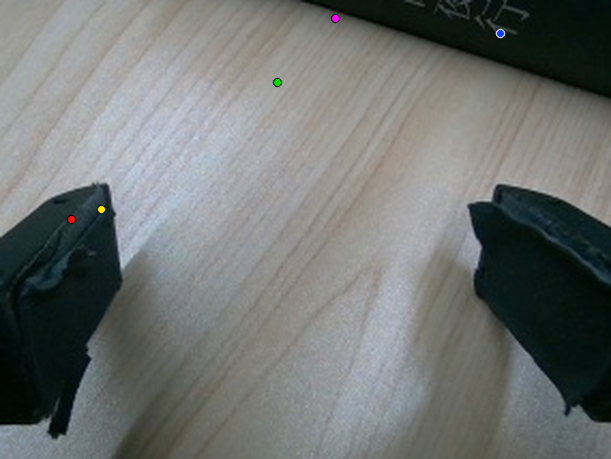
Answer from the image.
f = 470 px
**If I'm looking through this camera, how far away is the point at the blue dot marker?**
119 mm

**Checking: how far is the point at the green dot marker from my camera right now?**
123 mm

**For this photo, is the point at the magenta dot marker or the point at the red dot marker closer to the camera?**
the point at the red dot marker

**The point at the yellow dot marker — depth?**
84 mm

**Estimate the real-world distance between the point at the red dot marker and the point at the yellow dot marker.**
10 mm

